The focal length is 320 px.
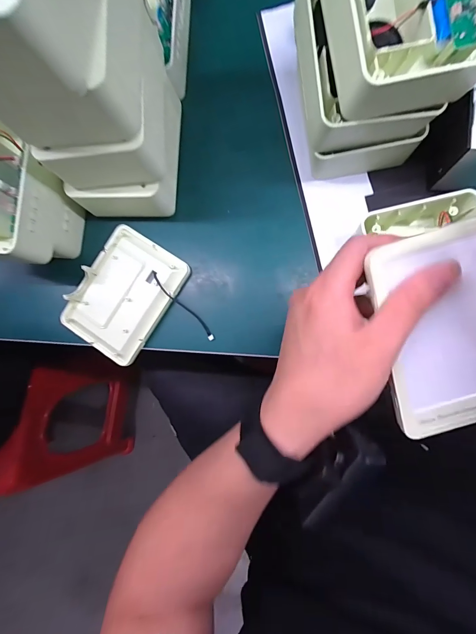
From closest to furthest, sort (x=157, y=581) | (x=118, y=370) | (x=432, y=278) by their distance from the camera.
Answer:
1. (x=432, y=278)
2. (x=157, y=581)
3. (x=118, y=370)

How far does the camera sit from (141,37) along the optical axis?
25.8cm

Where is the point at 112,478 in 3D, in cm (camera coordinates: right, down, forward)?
(-43.6, 56.3, 110.6)

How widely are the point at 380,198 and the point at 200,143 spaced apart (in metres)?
0.217

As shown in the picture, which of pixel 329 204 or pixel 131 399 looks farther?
pixel 131 399

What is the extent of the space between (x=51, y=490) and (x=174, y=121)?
1028mm

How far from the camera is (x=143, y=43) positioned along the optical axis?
0.866 ft

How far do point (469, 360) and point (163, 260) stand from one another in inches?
11.52

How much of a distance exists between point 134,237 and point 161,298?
3.12 inches

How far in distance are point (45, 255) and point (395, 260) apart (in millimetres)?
326

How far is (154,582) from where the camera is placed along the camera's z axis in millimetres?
232

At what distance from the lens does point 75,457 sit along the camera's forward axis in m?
0.882

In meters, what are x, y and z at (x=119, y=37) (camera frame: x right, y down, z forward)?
(-0.083, -0.196, 0.222)

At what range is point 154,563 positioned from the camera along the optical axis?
0.240 m

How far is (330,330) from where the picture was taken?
0.186m

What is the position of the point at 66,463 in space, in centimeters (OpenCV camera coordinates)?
(-46.3, 39.5, 86.0)

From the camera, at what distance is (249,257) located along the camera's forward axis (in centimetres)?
37.6

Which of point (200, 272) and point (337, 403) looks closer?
point (337, 403)

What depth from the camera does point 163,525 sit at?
252mm

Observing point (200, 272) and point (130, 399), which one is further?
point (130, 399)

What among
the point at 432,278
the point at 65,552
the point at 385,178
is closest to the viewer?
the point at 432,278

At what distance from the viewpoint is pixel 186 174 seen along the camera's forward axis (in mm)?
379
